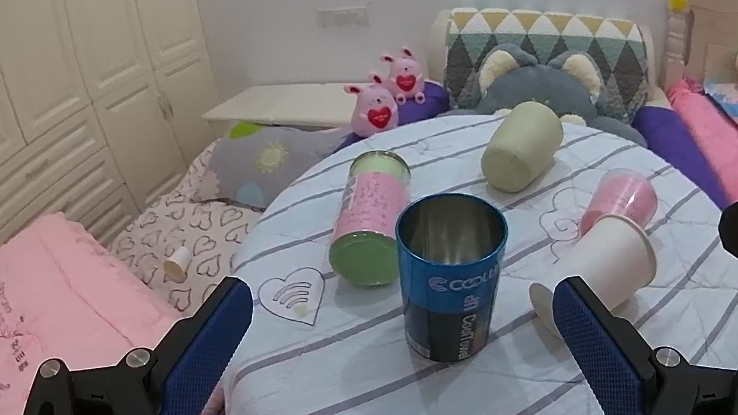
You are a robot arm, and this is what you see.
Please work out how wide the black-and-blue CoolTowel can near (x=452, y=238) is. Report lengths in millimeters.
59 millimeters
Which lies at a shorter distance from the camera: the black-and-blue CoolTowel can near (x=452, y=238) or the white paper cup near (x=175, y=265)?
the black-and-blue CoolTowel can
